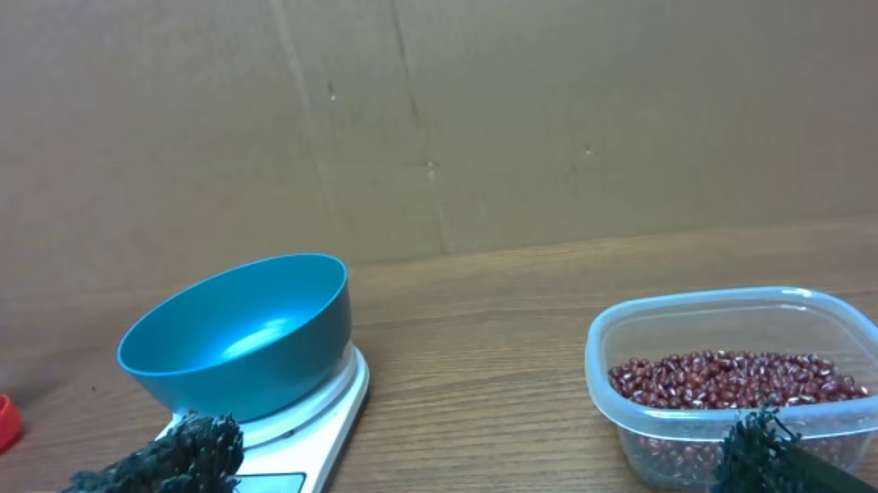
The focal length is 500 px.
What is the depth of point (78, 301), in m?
0.751
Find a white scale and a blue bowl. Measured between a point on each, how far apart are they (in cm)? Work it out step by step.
White scale: pixel (293, 440), depth ≈ 34.6 cm
Blue bowl: pixel (277, 313), depth ≈ 45.5 cm
Difference across the image ≈ 9.7 cm
Depth difference = 45.5 - 34.6 = 10.9 cm
Straight-line distance = sqrt(difference across the image^2 + depth difference^2) = sqrt(9.7^2 + 10.9^2) = 14.6 cm
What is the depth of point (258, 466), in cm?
33.0
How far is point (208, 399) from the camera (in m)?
0.318
